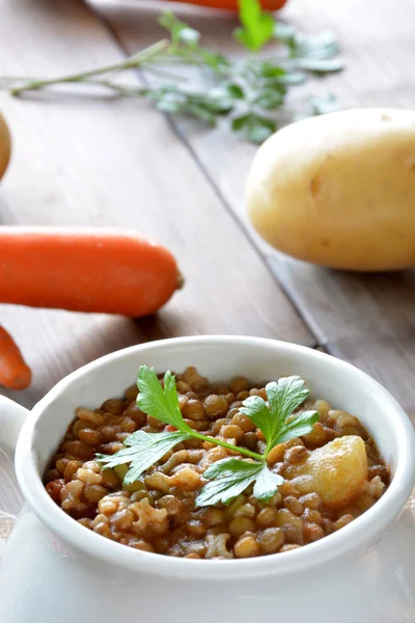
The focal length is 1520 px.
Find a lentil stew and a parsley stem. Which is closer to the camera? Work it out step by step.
Lentil stew: pixel (188, 461), depth ≈ 40.3 cm
Parsley stem: pixel (98, 71), depth ≈ 78.1 cm
Depths: 40.3 < 78.1
Closer to the camera: lentil stew
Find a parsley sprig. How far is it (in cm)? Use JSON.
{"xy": [229, 467], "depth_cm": 38.8}
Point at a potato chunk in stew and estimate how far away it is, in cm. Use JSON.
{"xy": [334, 470], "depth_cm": 39.0}
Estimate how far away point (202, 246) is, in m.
0.650
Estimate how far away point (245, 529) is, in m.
0.378
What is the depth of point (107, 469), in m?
0.399
